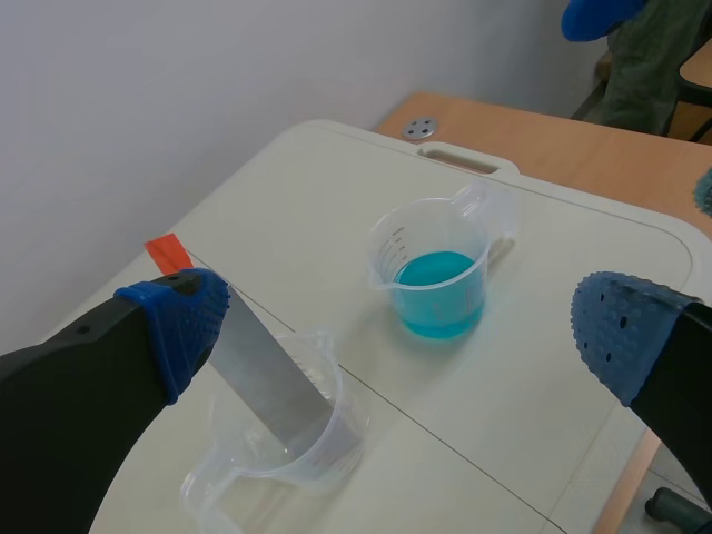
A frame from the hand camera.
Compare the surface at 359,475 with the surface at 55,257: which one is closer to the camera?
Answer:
The surface at 359,475.
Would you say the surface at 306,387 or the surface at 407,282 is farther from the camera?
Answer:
The surface at 407,282.
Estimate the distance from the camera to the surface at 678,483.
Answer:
944 mm.
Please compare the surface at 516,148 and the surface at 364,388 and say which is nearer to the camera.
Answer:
The surface at 364,388.
